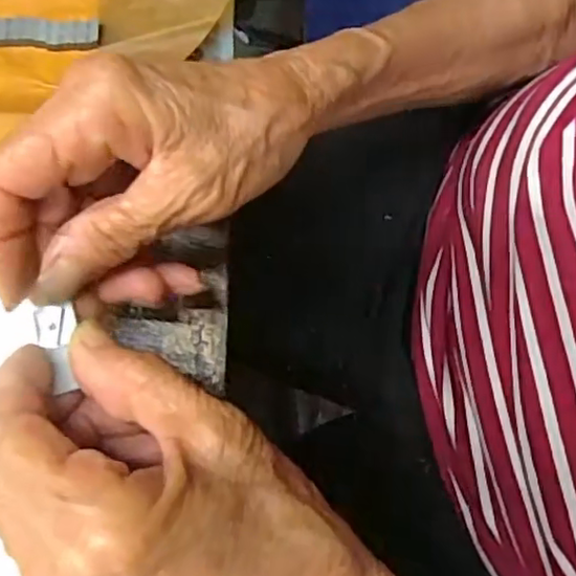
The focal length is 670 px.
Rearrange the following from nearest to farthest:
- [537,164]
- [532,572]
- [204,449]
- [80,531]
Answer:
[80,531], [204,449], [537,164], [532,572]

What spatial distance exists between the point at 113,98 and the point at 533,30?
20.4 cm

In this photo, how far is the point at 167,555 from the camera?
148 mm

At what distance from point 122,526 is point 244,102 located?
4.78 inches

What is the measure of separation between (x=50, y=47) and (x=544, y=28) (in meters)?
0.219

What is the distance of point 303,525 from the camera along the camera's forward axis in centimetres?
17.0

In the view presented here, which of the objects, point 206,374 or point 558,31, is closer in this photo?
point 206,374

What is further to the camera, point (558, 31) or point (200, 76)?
point (558, 31)

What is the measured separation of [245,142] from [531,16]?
0.169 m

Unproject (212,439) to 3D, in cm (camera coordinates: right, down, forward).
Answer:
(-2.0, 3.8, 17.5)

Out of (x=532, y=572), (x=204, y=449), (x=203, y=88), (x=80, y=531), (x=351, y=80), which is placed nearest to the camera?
(x=80, y=531)

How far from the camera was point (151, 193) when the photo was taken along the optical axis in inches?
7.60

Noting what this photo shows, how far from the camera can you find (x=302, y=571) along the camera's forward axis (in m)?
0.164

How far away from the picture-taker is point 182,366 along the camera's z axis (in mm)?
243

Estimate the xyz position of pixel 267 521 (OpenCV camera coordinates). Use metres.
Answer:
(-0.005, 0.054, 0.167)

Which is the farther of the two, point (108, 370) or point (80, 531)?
point (108, 370)

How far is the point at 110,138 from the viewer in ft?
0.601

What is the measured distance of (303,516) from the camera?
0.561 feet

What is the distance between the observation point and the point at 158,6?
0.275m

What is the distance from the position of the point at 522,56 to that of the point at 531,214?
0.294 ft

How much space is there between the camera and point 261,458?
0.176m

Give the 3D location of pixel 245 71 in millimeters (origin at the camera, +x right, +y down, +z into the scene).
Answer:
(-13, -68, 205)

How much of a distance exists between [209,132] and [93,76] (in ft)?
0.123
